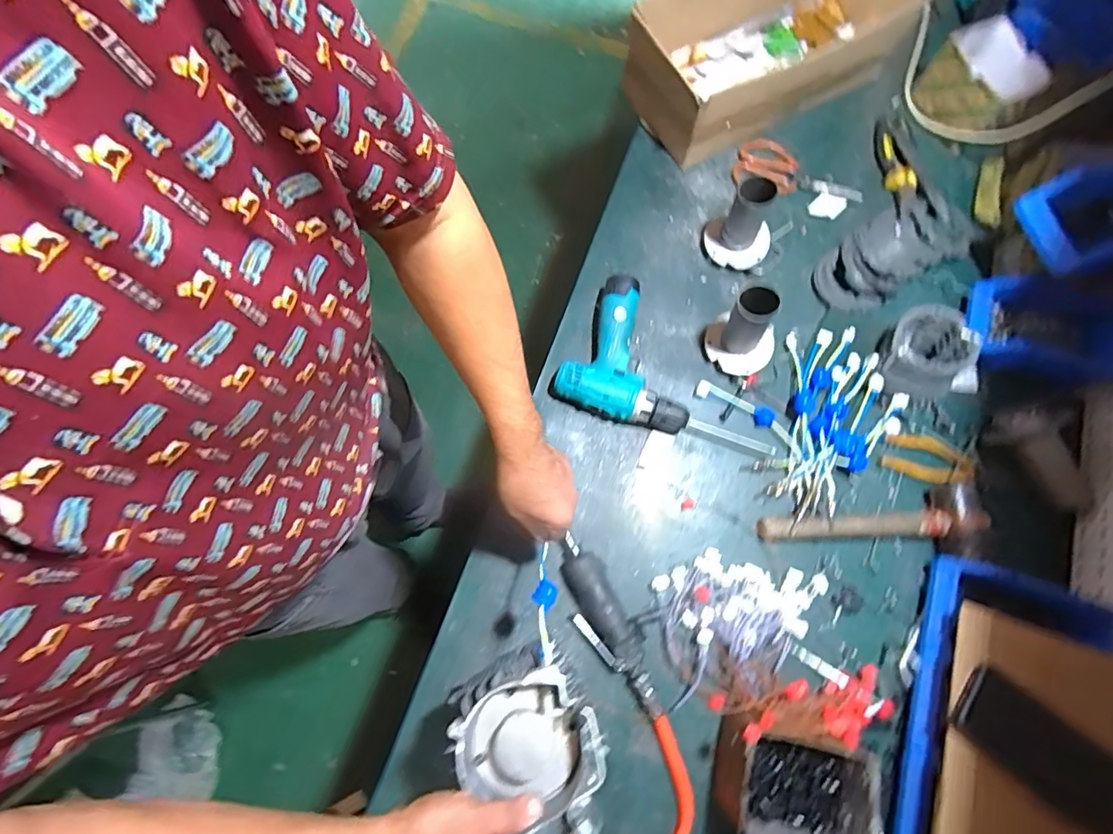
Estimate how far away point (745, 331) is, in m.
0.68
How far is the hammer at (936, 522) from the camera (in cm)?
67.4
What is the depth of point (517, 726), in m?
0.43
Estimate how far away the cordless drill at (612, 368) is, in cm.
74.1
